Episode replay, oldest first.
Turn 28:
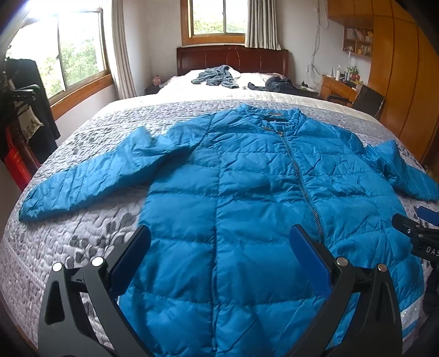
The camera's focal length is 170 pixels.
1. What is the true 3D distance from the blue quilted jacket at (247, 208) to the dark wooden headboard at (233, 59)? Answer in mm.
2763
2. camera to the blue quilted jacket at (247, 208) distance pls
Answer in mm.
201
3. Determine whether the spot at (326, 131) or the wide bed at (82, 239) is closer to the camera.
wide bed at (82, 239)
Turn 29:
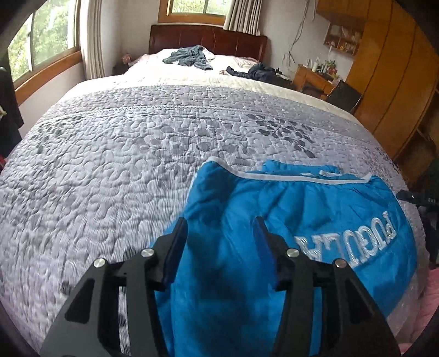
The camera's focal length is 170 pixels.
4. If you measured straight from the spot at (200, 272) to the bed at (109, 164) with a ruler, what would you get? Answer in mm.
223
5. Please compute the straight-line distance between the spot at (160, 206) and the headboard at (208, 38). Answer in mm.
2718
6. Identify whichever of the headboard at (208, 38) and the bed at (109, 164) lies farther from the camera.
headboard
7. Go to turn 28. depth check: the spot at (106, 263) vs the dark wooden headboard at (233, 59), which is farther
dark wooden headboard at (233, 59)
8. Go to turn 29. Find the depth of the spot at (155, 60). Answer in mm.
1627
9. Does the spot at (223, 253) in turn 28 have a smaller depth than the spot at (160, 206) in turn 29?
Yes
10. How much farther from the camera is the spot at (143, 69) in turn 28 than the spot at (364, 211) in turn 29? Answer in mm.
1886
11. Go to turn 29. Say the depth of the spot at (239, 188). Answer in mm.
187
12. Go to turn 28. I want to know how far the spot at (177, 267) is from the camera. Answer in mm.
153
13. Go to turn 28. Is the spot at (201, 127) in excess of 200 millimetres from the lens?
Yes
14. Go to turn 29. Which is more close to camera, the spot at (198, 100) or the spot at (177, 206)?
spot at (177, 206)
